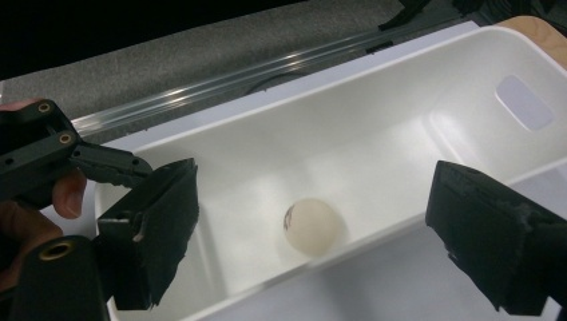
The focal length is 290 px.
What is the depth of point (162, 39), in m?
1.275
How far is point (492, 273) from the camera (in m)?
0.069
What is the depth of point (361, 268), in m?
0.220
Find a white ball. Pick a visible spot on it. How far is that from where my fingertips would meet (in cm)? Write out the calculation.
Where the fingertips would meet: pixel (306, 177), depth ≈ 11.2 cm
White ball: pixel (312, 221), depth ≈ 24.0 cm
Ahead = object depth - fingertip depth = 24.0 - 11.2 = 12.8 cm
Right of the fingertips ≈ 1.5 cm
Down from the fingertips ≈ 4.4 cm
Total distance = √(ahead² + right² + down²) = √(12.8² + 1.5² + 4.4²) = 13.6 cm
